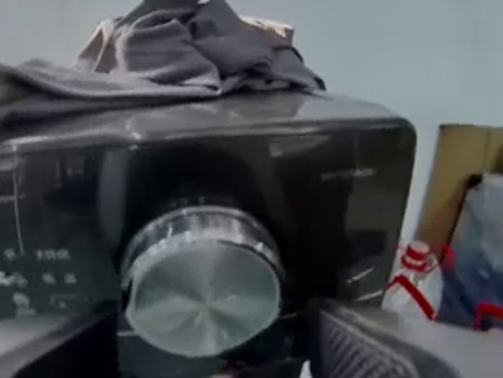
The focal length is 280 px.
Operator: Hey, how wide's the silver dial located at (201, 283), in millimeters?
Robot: Roughly 51 millimeters.
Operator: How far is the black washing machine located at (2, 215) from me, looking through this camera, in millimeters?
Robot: About 84 millimeters.
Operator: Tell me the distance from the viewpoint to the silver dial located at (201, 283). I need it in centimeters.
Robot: 8.1 centimeters, roughly.
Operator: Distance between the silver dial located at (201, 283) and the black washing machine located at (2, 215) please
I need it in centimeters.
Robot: About 7.5 centimeters.
